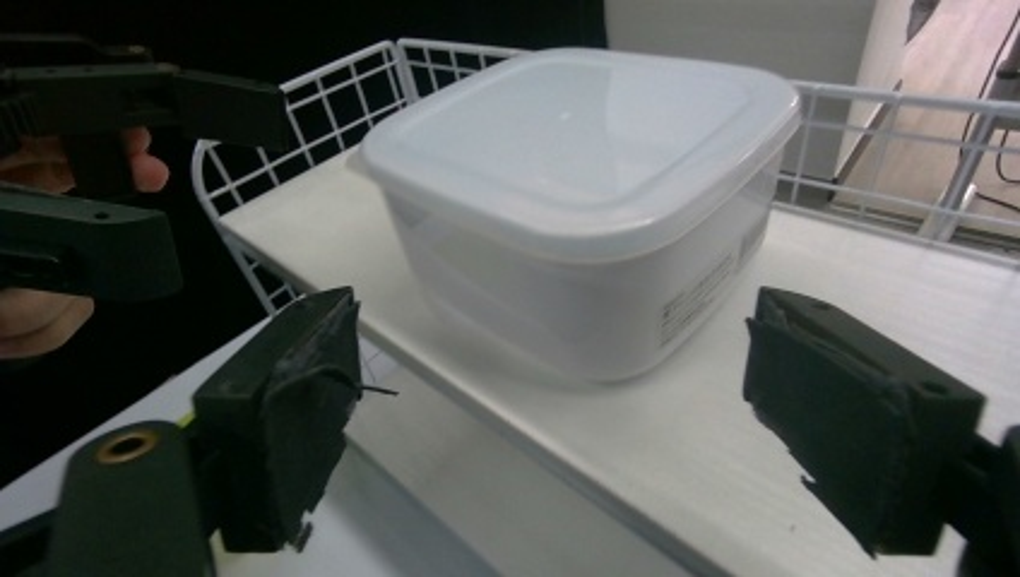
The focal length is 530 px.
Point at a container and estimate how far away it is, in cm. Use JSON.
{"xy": [576, 174], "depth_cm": 14.8}
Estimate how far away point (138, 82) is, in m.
0.183
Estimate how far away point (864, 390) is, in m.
0.068
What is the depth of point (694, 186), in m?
0.132
